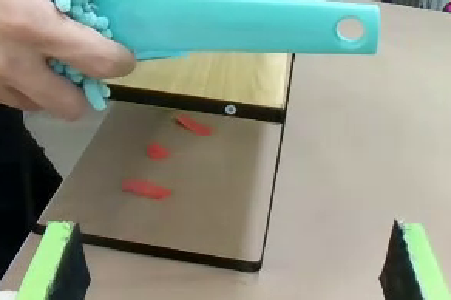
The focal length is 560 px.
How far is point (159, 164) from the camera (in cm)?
58.3
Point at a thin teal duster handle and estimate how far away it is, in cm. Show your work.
Location: (161, 22)
Endpoints: (109, 19), (379, 33)
Size in pixels = sqrt((379 - 109)**2 + (33 - 19)**2) = 270 px
Physical size ~ 12.8 cm
Depth = focal length * physical size / size in pixels = 560 * 12.8 / 270 = 26.5 cm
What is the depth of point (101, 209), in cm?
51.0
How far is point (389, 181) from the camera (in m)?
0.59
